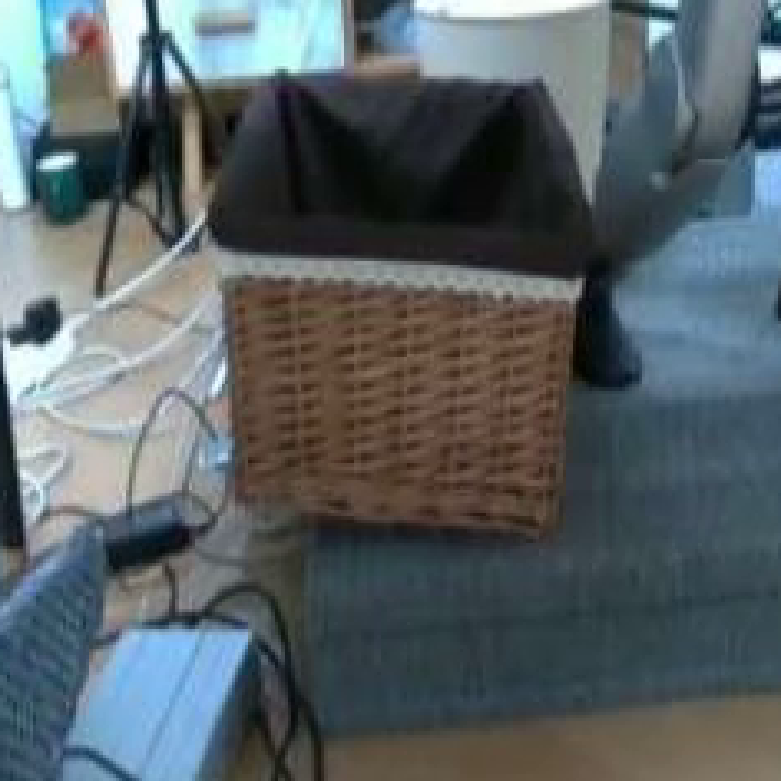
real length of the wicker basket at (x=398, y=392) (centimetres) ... 29.0
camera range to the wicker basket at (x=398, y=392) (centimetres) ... 93.2
